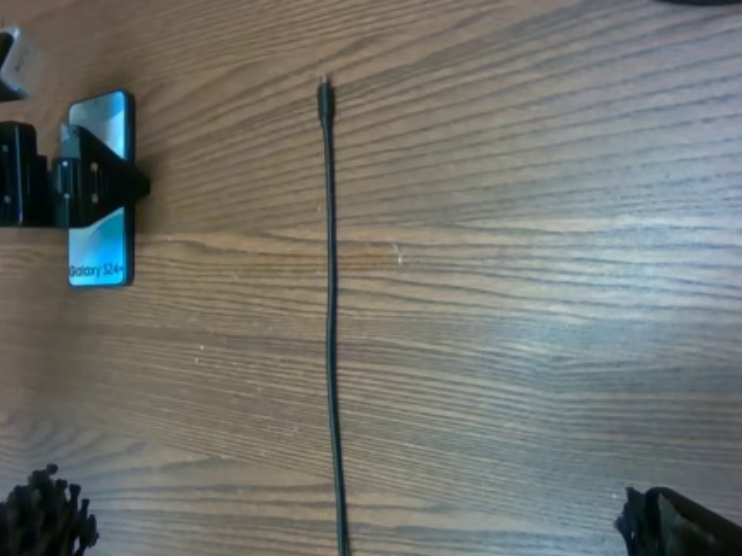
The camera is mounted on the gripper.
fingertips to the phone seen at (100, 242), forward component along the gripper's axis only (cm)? 36.2 cm
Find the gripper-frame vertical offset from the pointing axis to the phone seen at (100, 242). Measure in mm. down: 69 mm
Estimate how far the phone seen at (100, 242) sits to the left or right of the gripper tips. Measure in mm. left: 219 mm
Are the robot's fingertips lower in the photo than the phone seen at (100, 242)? yes
